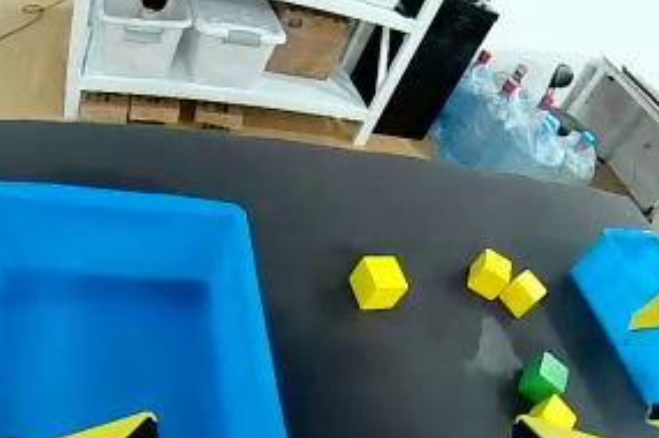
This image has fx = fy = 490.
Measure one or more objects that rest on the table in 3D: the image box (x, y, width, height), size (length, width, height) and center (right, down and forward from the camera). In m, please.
yellow cube: [350, 256, 58, 55]; [0.034, 0.027, 0.030]; [0.037, 0.053, 0.373] m

